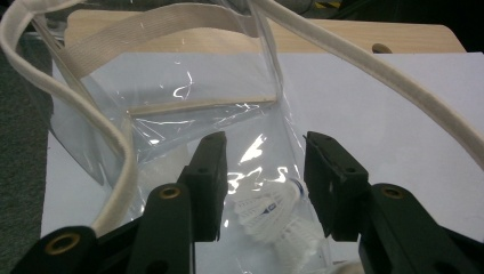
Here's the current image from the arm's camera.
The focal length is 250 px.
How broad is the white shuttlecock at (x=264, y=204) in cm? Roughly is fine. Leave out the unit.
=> 7
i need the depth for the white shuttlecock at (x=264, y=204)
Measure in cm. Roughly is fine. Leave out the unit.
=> 29
